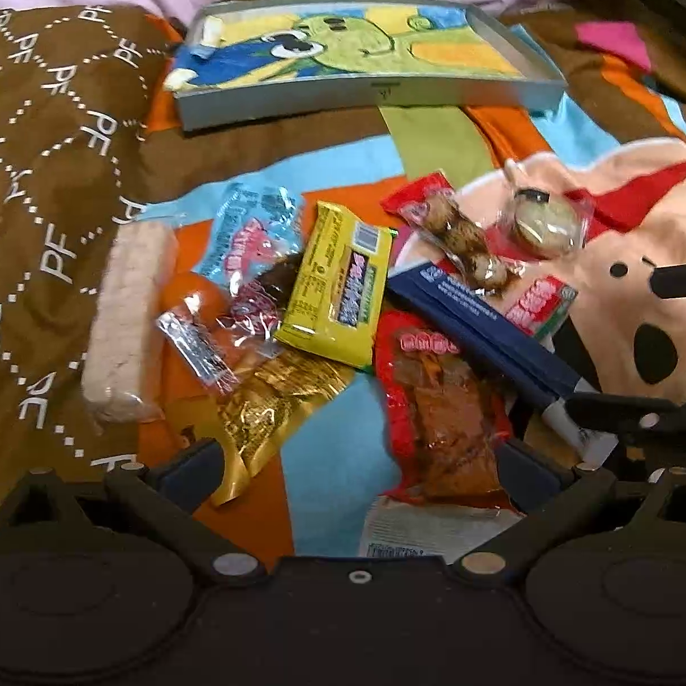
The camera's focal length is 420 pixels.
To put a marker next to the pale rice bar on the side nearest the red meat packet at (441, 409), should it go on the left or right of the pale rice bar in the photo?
right

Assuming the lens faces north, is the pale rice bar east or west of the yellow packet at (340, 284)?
west

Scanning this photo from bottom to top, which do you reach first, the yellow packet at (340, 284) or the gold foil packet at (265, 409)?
the gold foil packet

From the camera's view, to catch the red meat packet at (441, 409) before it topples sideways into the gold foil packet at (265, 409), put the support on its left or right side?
left

